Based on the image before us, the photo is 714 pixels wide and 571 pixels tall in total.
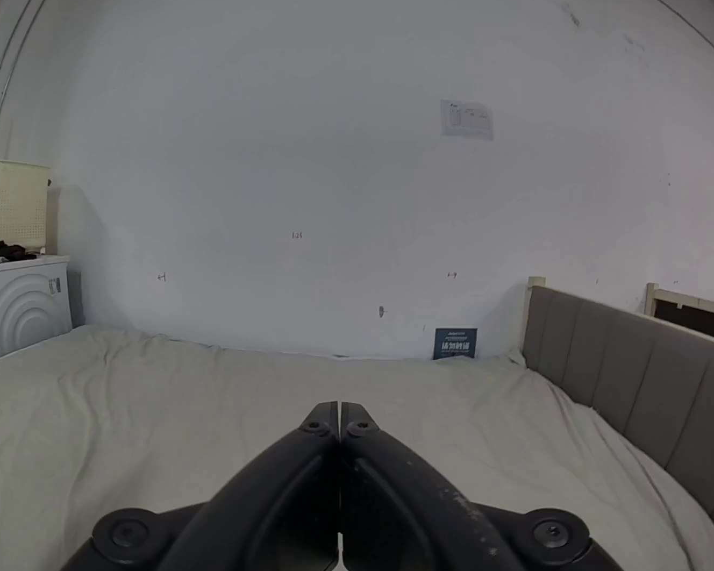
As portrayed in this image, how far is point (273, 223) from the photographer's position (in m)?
1.16

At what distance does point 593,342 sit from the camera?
655 millimetres

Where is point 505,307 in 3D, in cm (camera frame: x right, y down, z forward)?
(61.2, 9.3, 116.9)

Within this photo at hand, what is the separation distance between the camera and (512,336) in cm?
118.2

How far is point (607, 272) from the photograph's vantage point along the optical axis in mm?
1131

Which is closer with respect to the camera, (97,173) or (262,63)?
(262,63)

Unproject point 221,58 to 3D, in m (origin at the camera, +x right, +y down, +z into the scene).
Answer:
(-0.618, -1.039, 1.052)

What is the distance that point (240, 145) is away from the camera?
1115 mm

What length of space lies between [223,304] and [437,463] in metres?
1.02

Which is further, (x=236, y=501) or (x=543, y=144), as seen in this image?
(x=543, y=144)

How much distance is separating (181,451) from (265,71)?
4.550 ft

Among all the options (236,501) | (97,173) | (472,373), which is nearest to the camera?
(236,501)

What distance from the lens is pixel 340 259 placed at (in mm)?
1165

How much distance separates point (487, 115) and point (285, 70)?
878mm

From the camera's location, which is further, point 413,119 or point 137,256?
point 137,256

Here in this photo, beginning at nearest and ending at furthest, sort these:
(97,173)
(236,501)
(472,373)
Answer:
(236,501)
(472,373)
(97,173)

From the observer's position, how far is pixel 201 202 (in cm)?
115.1

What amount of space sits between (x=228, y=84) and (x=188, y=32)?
484 millimetres

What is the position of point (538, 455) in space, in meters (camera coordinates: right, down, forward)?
(0.385, 0.361, 0.511)

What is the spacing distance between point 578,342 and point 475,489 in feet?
1.77

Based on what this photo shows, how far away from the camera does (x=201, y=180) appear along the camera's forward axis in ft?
3.73

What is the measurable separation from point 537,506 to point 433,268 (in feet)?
2.96

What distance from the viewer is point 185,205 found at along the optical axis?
1.16 m
